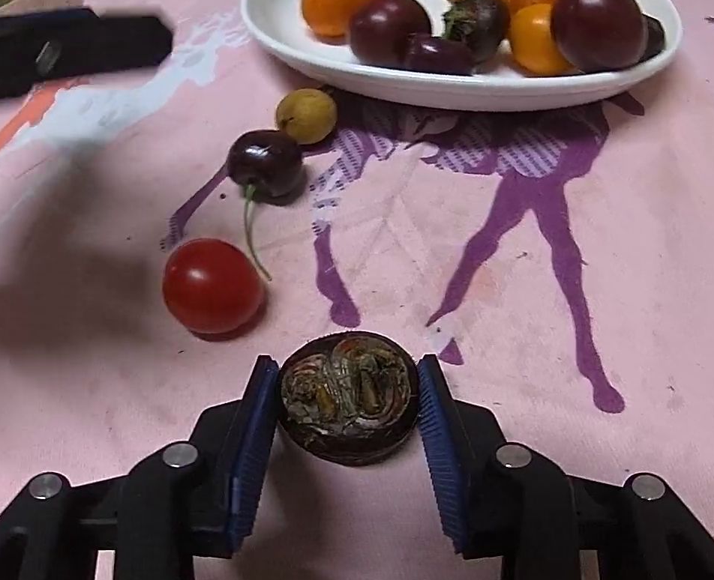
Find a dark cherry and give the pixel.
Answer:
(265, 166)

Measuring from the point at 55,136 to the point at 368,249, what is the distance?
0.726 ft

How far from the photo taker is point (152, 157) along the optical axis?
203mm

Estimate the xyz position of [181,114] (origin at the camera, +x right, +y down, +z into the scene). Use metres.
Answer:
(-0.094, -0.092, 0.221)

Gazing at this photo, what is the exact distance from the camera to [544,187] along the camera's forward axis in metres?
0.164

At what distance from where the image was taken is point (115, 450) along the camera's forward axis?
0.126 metres

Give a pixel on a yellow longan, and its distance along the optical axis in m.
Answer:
[305, 115], 0.179 m

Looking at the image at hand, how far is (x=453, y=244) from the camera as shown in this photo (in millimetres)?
157

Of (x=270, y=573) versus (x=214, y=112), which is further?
(x=214, y=112)

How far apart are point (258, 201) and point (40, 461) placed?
130mm

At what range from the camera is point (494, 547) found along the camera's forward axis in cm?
6.8

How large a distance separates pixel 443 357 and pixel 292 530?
65 millimetres

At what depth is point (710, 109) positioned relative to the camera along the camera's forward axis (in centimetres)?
17.6

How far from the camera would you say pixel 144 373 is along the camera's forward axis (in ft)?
0.461

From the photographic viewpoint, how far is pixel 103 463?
0.124 m

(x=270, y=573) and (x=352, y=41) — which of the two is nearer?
(x=270, y=573)

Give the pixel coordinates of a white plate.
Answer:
(271,20)

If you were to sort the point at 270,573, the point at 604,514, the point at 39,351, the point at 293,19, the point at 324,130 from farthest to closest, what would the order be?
the point at 293,19, the point at 324,130, the point at 39,351, the point at 270,573, the point at 604,514

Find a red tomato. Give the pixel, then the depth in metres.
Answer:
[213,286], 0.130 metres

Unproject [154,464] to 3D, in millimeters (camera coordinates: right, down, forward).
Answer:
(-37, 33, 75)

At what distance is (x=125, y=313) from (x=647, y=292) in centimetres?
18.4
